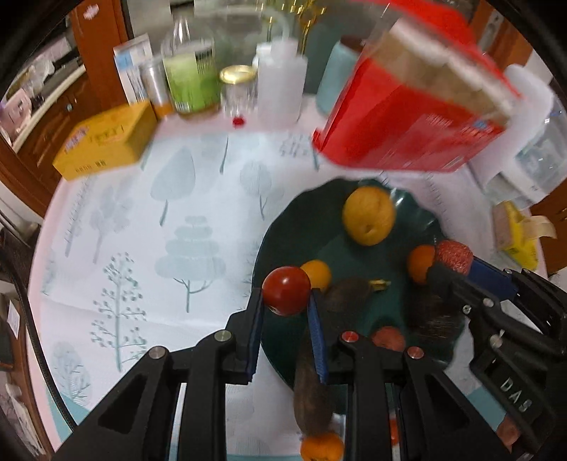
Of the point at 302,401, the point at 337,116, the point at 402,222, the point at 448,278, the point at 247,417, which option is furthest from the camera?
the point at 402,222

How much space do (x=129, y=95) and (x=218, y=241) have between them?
31.4 cm

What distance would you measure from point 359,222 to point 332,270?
0.170 ft

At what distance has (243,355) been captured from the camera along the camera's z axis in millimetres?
70

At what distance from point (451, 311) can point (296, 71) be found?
0.299m

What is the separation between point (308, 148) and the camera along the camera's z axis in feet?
0.880

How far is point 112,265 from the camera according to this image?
18.6 centimetres

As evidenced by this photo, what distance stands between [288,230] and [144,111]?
27.1 cm

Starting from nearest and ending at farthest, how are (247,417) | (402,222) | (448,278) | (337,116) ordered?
(448,278), (247,417), (337,116), (402,222)

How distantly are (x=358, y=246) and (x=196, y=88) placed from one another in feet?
0.924

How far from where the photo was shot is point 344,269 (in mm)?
204

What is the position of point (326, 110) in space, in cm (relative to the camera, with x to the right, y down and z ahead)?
(6.8, -20.0, 28.8)

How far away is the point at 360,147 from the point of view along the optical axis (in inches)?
8.47

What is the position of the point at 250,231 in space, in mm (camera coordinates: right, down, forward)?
(-32, -9, 216)

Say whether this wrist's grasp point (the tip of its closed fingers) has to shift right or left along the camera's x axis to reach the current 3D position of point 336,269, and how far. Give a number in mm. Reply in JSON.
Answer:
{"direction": "right", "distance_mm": 52}

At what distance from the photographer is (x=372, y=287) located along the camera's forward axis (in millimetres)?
184

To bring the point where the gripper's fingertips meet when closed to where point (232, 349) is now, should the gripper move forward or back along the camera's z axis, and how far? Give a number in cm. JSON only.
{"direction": "back", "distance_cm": 5.8}

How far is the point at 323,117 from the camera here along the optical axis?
0.300 m

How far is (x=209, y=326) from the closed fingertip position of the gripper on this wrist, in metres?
0.091

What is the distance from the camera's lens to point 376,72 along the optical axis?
12.5cm

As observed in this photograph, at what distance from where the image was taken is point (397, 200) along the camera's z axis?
224 millimetres

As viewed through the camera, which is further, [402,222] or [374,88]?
[402,222]

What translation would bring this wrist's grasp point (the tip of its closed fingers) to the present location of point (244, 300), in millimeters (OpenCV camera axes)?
(-34, 19, 59)

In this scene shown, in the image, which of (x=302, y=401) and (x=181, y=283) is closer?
(x=302, y=401)

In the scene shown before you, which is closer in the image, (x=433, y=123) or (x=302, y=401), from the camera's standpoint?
(x=302, y=401)

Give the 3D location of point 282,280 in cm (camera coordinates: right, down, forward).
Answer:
(0.0, 1.9, 10.2)

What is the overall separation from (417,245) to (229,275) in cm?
20.7
